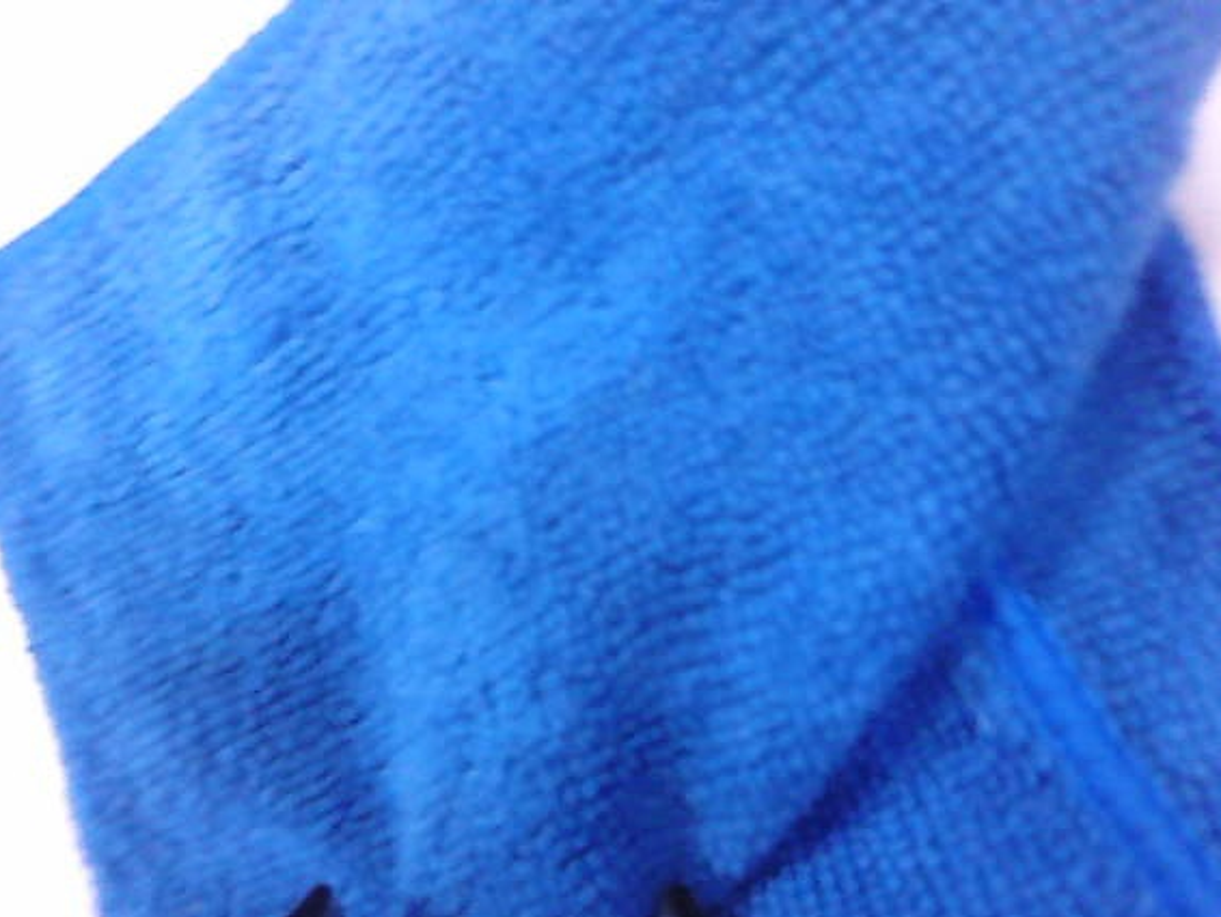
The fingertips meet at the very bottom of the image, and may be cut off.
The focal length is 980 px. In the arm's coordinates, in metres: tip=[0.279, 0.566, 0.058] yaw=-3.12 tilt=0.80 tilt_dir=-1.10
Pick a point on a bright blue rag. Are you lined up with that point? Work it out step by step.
Bright blue rag: at (579, 458)
Spot straight below the gripper: (509, 894)
Error right in the picture: about 0.009 m
Error up in the picture: about 0.042 m
Picture right, in the arm's axes = (cos(yaw), sin(yaw)) = (cos(-3.12), sin(-3.12)) = (-1.000, -0.022)
Picture up, in the arm's axes = (-sin(yaw), cos(yaw)) = (0.022, -1.000)
Move = error right * picture right + error up * picture up = 0.009 * (-1.000, -0.022) + 0.042 * (0.022, -1.000) = (-0.008, -0.042) m
Goal = tip + move = (0.279, 0.566) + (-0.008, -0.042) = (0.271, 0.524) m
Length of the move = sqrt((-0.008)^2 + (-0.042)^2) = 0.043 m
Lined up (within 0.02 m)? 0.043 >= 0.02, so no
